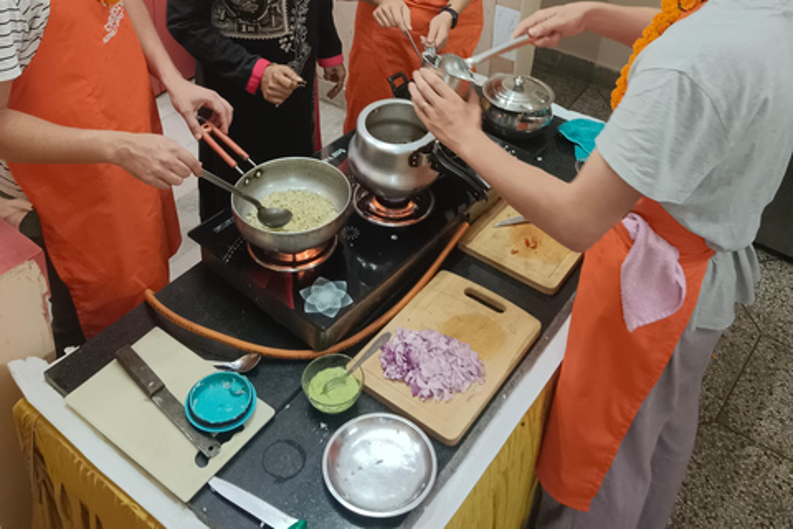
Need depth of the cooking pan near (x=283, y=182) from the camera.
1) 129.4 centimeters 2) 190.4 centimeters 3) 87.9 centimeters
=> 2
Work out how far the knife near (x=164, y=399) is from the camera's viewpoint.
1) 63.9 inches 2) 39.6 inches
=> 1
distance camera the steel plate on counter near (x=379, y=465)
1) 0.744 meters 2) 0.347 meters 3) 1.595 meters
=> 3
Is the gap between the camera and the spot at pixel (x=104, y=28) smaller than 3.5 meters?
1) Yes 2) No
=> 1
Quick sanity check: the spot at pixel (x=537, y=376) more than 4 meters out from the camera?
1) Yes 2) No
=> 2
